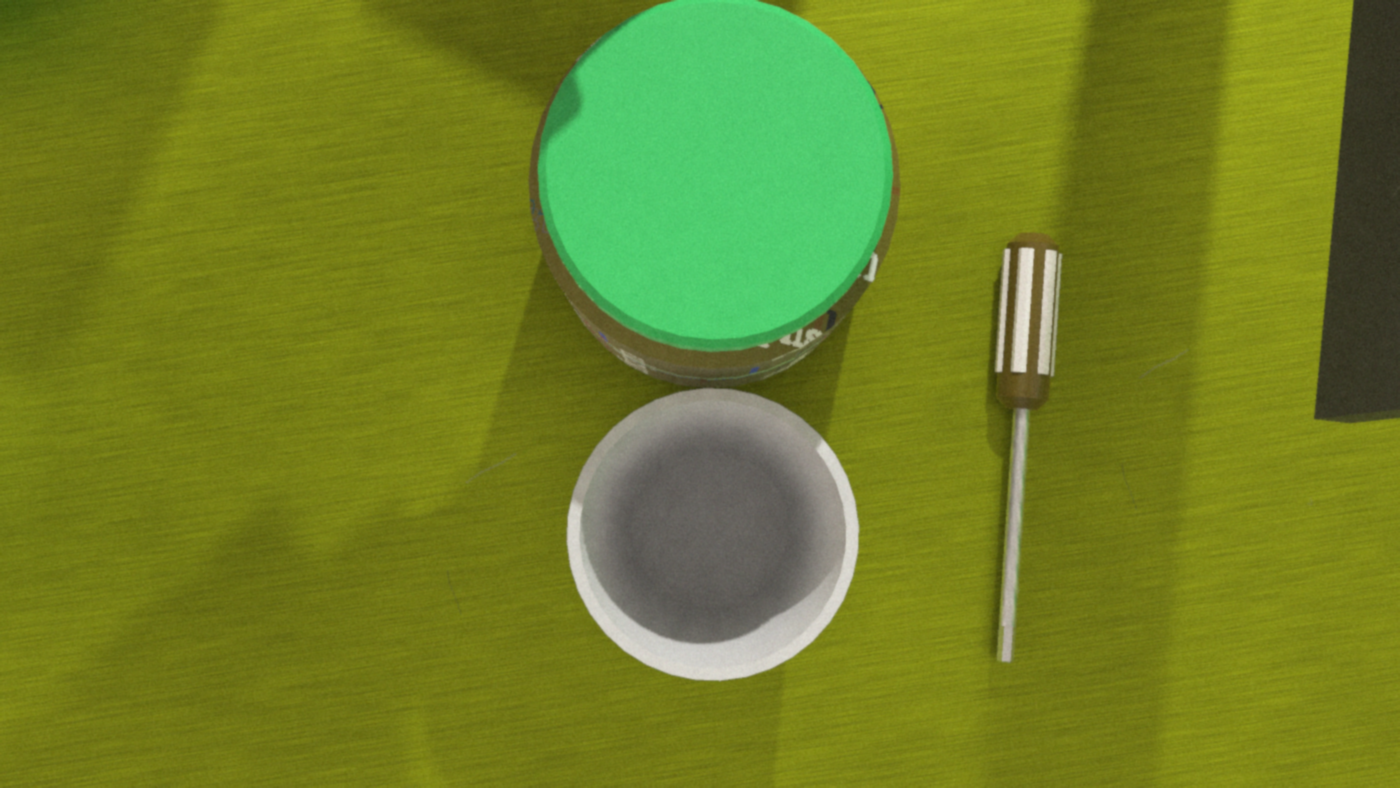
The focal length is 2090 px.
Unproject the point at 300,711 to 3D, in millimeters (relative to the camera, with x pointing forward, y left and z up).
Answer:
(593, 114, -90)

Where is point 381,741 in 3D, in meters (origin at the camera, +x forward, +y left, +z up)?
(0.593, 0.090, -0.099)

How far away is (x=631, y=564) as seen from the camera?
0.58 metres

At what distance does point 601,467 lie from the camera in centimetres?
52.0

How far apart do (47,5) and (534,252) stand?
0.518 feet

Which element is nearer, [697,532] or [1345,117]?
[1345,117]

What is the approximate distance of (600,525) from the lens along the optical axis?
0.54m

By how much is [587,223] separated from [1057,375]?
0.581 feet

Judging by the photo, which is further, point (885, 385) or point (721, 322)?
point (885, 385)

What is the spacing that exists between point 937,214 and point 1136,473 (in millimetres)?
94

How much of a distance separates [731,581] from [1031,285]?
11.9cm

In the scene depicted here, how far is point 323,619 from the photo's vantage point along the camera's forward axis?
1.950ft

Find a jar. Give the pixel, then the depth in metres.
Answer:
[714, 189], 0.482 metres

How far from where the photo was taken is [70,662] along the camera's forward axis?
0.59 meters

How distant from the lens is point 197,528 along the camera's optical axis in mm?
595

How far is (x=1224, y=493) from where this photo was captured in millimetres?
597

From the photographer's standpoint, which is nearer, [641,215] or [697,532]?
[641,215]

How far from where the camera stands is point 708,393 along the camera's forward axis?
0.52m
